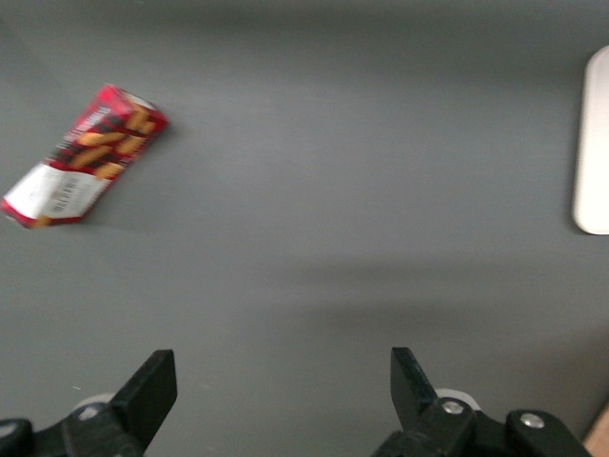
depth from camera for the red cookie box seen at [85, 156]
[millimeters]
469 mm

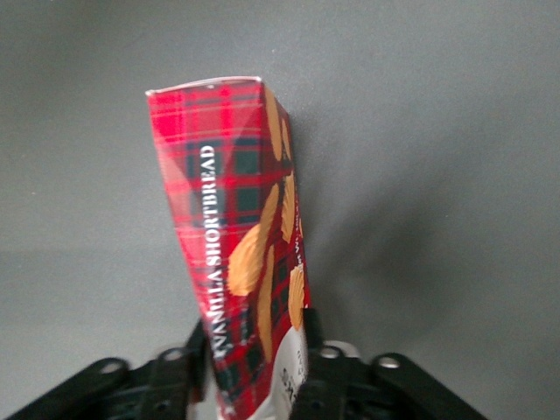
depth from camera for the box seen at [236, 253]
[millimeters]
122 mm

